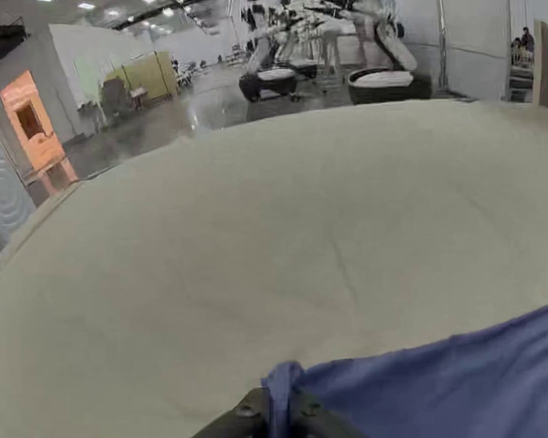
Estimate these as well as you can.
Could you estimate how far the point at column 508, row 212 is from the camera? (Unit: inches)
11.8 inches

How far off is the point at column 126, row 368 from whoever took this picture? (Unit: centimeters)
21.8 centimeters

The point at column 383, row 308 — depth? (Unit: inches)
8.9 inches

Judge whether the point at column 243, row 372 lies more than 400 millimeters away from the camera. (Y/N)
N

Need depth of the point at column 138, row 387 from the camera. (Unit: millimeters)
200 millimeters

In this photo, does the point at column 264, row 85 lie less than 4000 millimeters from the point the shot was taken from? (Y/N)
Y

